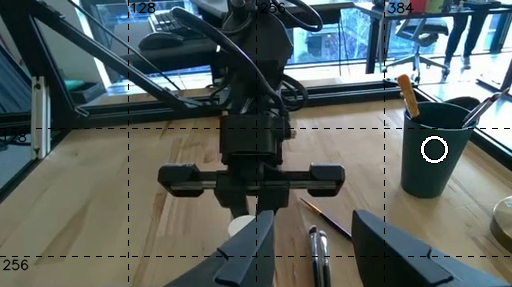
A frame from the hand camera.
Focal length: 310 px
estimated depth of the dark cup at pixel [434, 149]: 35.0 cm
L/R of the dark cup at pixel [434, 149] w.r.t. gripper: Right
